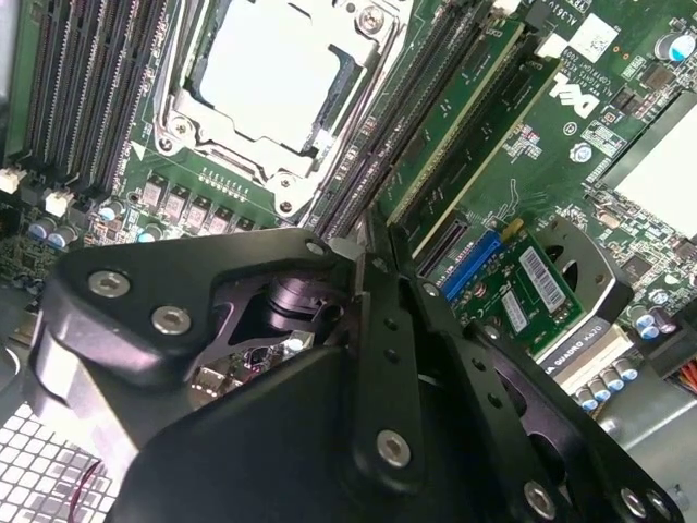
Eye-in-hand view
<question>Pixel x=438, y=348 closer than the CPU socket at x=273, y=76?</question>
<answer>yes</answer>
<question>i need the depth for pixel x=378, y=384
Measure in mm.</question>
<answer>approximately 76 millimetres</answer>
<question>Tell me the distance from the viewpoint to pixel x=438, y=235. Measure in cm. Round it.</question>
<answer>approximately 19 centimetres</answer>
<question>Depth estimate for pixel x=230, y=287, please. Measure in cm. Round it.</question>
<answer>approximately 9 centimetres</answer>
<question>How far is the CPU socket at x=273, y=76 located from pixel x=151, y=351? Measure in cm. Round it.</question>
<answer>approximately 12 centimetres</answer>
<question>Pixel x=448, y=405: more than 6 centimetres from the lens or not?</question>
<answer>yes</answer>
